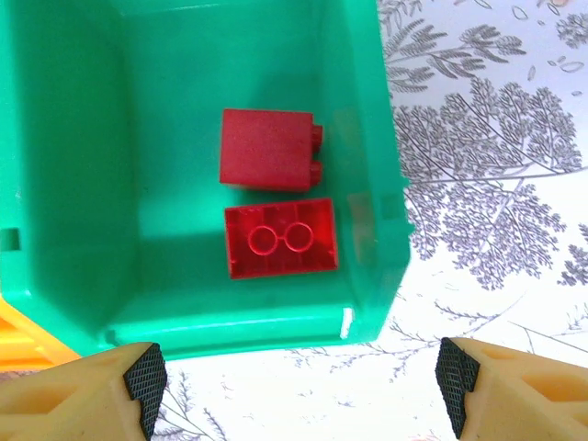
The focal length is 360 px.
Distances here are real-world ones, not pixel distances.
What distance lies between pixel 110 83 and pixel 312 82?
0.095 metres

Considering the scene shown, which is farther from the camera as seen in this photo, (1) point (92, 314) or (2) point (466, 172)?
(2) point (466, 172)

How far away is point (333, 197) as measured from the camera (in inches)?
6.56

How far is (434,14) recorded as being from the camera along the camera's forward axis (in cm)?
18.4

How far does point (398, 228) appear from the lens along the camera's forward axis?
107 millimetres

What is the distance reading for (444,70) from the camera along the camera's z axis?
184mm

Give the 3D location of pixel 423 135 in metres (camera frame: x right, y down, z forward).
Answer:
(0.065, -0.044, 0.184)

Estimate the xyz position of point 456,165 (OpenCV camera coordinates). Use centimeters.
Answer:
(8.2, -2.8, 18.3)

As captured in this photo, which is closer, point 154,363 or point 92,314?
point 154,363

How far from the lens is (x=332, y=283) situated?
0.157m

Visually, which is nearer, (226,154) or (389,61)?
(226,154)

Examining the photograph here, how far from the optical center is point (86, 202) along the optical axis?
13.3cm

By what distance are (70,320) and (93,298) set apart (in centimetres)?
1.3

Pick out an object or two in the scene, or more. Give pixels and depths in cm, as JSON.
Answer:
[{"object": "green bin", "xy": [55, 184], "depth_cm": 11.5}, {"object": "orange bin", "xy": [14, 341], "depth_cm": 14.1}]

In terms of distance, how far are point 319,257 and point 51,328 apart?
0.102m

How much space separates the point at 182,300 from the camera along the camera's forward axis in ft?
0.502

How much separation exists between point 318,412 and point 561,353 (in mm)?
129

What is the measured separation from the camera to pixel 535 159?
183 millimetres
